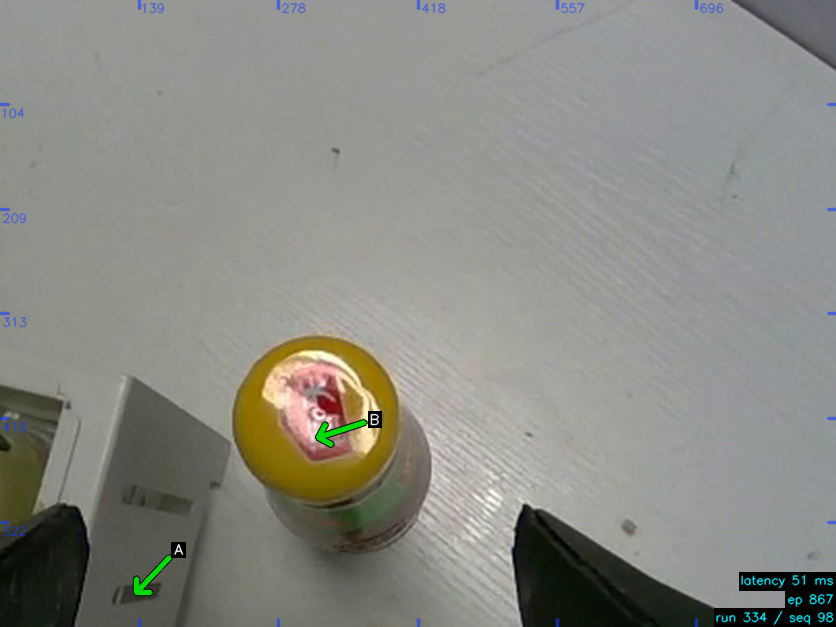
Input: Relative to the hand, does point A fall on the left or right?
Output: left
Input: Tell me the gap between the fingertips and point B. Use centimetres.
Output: roughly 1.9 cm
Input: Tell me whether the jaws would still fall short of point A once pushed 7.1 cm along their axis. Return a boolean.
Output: false
